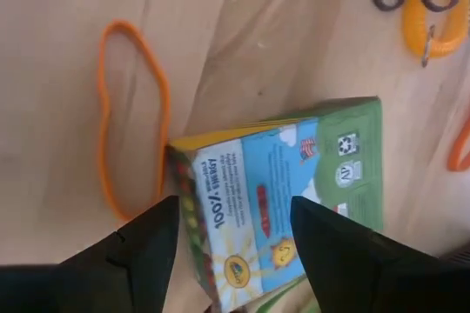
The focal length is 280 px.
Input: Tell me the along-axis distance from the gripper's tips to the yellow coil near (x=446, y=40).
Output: 9.6 cm
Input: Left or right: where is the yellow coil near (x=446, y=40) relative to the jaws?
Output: right
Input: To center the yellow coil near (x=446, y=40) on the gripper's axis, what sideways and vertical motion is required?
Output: right 13.7 cm, up 6.4 cm
